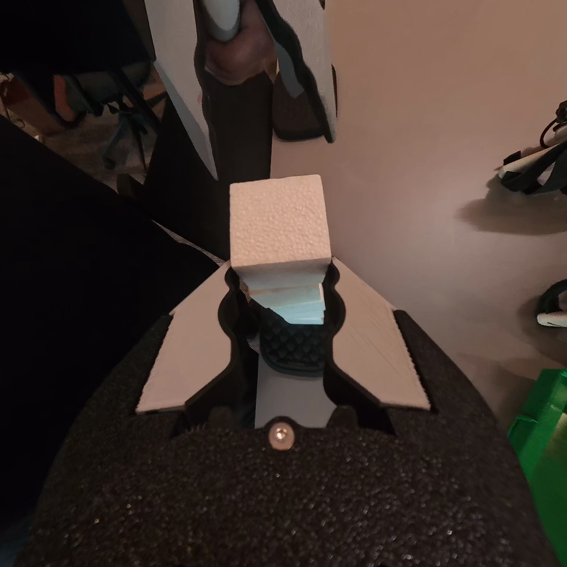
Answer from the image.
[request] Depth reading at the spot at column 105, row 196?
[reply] about 0.221 m
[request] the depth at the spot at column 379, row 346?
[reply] about 0.079 m
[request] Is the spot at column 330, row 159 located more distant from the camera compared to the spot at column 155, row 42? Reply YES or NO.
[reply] YES
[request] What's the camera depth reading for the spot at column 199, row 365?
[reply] about 0.071 m
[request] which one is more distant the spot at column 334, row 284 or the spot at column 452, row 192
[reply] the spot at column 452, row 192
